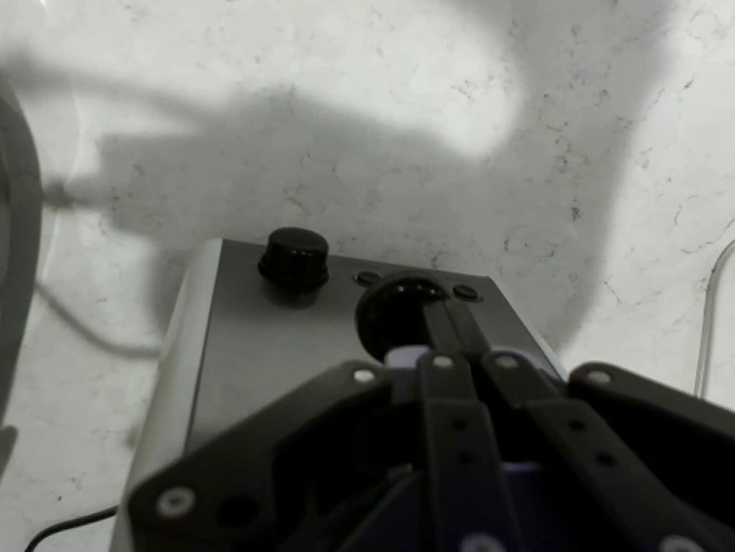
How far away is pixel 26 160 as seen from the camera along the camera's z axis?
0.235 meters

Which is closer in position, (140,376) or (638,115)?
(638,115)

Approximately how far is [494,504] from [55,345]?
27.9 centimetres

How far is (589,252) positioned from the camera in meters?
0.313

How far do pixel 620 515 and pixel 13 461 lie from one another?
35.3 cm

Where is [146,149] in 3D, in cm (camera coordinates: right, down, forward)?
(-10.0, -5.7, 24.8)

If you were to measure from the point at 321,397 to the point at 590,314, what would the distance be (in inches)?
10.30

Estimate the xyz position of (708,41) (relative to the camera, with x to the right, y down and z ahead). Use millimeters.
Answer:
(157, -108, 268)

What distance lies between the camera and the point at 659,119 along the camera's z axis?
28.2cm

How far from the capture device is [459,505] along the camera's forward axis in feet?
0.251

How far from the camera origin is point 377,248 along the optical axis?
0.292 m

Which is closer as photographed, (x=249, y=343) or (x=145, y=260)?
(x=249, y=343)

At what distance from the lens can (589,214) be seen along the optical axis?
30.2 cm

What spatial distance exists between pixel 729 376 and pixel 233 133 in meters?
0.343

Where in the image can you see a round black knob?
(383,315)

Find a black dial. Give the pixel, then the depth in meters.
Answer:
[295,264], 0.225 meters

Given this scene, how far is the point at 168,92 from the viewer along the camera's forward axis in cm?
23.9

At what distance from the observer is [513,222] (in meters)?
0.296

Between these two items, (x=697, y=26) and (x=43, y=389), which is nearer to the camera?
(x=697, y=26)
